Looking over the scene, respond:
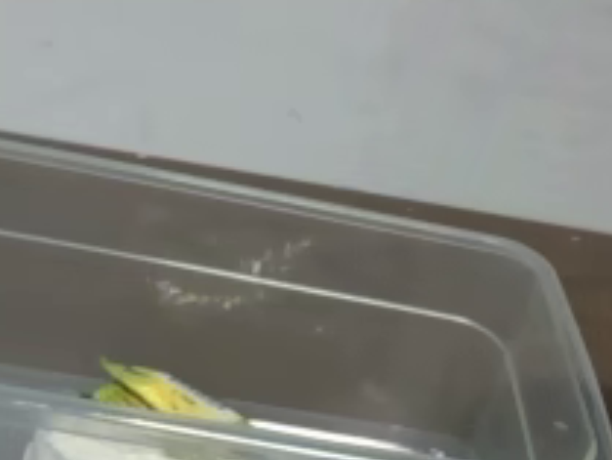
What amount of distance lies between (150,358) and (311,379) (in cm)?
6.2

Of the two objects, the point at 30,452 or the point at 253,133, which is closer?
the point at 30,452

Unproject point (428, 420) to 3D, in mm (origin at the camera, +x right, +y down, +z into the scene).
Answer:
(48, 75, 366)

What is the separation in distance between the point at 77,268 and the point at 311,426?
4.29 inches

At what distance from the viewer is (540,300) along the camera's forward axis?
30.6 centimetres

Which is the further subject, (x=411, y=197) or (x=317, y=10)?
(x=411, y=197)

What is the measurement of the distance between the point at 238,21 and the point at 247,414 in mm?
282

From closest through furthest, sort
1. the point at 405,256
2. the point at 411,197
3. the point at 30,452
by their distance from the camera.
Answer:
the point at 30,452 → the point at 405,256 → the point at 411,197

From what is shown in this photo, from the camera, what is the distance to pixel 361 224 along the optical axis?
332mm

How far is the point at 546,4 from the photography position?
0.573 metres

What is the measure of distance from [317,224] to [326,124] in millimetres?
277

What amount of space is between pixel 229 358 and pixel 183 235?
55mm

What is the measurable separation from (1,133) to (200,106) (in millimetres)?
124

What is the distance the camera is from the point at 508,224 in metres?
0.618

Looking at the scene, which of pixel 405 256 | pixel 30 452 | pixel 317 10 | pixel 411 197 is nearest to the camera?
pixel 30 452

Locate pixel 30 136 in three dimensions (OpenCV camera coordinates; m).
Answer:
(-0.169, -0.056, 0.603)

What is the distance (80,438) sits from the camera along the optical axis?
22.9 centimetres

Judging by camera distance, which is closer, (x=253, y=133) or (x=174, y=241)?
(x=174, y=241)

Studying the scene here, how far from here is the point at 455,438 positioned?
354 mm

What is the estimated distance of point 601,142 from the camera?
0.608 m

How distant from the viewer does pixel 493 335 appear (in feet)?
1.105

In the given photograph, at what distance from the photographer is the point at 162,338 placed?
1.182 feet

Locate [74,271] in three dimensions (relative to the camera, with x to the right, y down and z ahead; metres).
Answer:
(-0.083, 0.015, 0.348)
